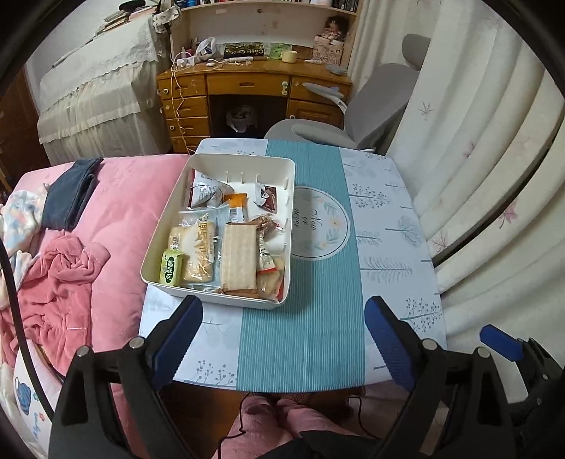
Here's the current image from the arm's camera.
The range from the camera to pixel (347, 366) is 13.3 inches.
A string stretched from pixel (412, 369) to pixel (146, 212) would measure 30.3 inches.
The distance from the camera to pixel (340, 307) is 15.6 inches.
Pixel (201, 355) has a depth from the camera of 12.8 inches.
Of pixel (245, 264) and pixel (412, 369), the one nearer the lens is pixel (412, 369).
